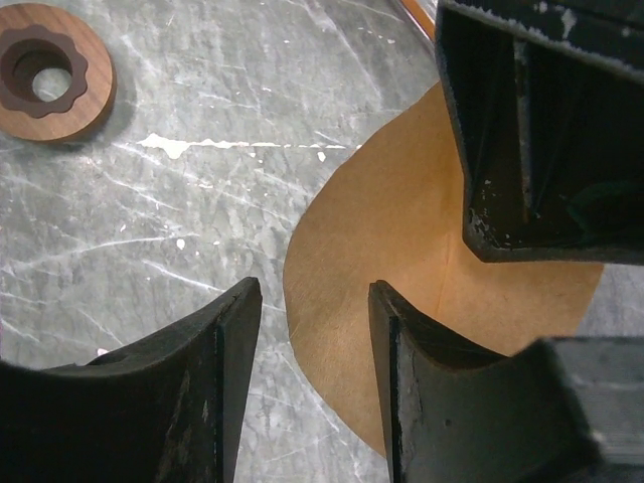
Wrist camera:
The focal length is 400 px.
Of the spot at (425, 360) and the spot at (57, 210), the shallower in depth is the spot at (425, 360).
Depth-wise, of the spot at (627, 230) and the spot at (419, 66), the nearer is the spot at (627, 230).
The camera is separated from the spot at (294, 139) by 0.348 m.
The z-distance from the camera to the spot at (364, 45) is 0.362 m.
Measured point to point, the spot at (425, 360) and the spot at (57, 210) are 0.336 m apart.
